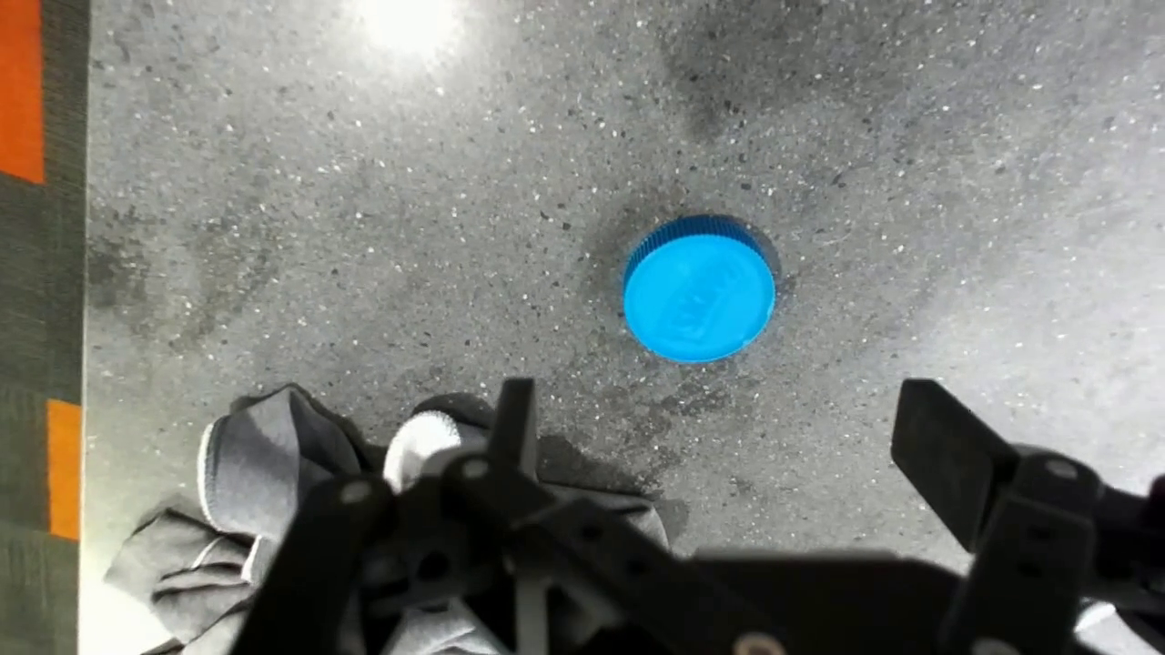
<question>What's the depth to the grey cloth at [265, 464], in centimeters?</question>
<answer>About 34.8cm.</answer>
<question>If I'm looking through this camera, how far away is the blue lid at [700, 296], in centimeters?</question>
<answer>Close to 31.5cm.</answer>
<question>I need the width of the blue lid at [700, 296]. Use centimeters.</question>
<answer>About 7.2cm.</answer>
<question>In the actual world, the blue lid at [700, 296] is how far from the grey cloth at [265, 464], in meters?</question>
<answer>Roughly 0.240m in a straight line.</answer>
